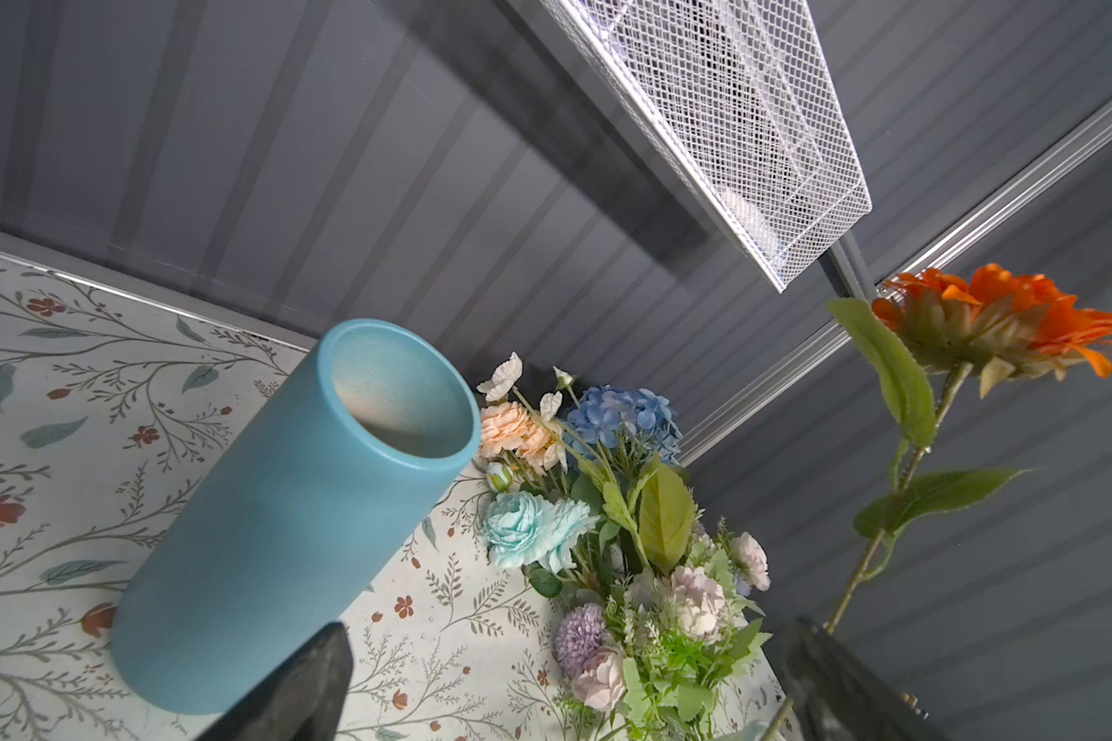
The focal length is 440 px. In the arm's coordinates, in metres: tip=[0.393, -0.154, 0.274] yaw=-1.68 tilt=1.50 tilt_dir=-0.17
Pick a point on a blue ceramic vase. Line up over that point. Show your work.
Blue ceramic vase: pixel (291, 515)
Going straight down, the gripper lands: below the image
Error right in the image ≈ -0.057 m
Error up in the image ≈ 0.060 m
Image right, in the arm's axes = (cos(yaw), sin(yaw)) = (cos(-1.68), sin(-1.68)) = (-0.109, -0.994)
Image up, in the arm's axes = (-sin(yaw), cos(yaw)) = (0.994, -0.109)
Move = error right × image right + error up × image up = -0.057 × (-0.109, -0.994) + 0.060 × (0.994, -0.109) = (0.066, 0.050) m
New position = tip + move = (0.393, -0.154) + (0.066, 0.050) = (0.459, -0.104) m
Distance to move = √(0.066² + 0.050²) = 0.083 m
Already lined up (within 0.02 m)? 0.083 ≥ 0.02, so no
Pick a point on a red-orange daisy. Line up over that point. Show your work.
Red-orange daisy: pixel (999, 318)
Going straight down, the gripper lands: below the image
Error right in the image ≈ 0.138 m
Error up in the image ≈ 0.127 m
Image right, in the arm's axes = (cos(yaw), sin(yaw)) = (cos(-1.68), sin(-1.68)) = (-0.109, -0.994)
Image up, in the arm's axes = (-sin(yaw), cos(yaw)) = (0.994, -0.109)
Move = error right × image right + error up × image up = 0.138 × (-0.109, -0.994) + 0.127 × (0.994, -0.109) = (0.111, -0.151) m
New position = tip + move = (0.393, -0.154) + (0.111, -0.151) = (0.504, -0.305) m
Distance to move = √(0.111² + (-0.151)²) = 0.187 m
Already lined up (within 0.02 m)? 0.187 ≥ 0.02, so no
